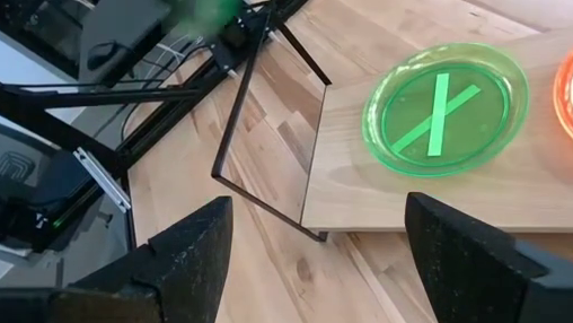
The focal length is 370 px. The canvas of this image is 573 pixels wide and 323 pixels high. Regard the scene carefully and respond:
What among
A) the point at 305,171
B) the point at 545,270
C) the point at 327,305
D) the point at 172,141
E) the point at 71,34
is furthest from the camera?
the point at 71,34

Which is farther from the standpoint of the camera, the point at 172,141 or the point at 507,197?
the point at 172,141

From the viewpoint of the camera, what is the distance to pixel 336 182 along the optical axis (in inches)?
15.98

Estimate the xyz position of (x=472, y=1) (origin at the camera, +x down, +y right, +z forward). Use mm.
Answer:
(-213, 248, 478)

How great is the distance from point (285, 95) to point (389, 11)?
207mm

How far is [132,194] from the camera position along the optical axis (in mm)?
721

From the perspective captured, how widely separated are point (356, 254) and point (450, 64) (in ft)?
0.75

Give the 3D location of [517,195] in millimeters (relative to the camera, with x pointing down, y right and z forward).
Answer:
(28, 189, 299)

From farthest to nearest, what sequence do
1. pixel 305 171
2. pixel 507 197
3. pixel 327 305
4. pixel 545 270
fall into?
pixel 305 171, pixel 327 305, pixel 507 197, pixel 545 270

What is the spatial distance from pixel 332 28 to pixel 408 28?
0.14 m

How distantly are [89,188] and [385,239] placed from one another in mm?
672

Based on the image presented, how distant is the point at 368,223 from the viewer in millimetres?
363

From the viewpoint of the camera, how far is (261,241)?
48.7 centimetres

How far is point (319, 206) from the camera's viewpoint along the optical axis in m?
0.40

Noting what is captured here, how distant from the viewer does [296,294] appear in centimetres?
42.2

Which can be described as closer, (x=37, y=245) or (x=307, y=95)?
(x=307, y=95)

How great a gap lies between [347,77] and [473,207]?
0.949 ft

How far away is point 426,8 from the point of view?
1.706ft

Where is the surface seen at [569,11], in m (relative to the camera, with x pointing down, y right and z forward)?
(-0.166, 0.313, 0.396)

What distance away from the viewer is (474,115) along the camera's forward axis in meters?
0.35

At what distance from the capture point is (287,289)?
0.43 meters

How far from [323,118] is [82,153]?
50.7cm

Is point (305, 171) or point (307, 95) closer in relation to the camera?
point (305, 171)
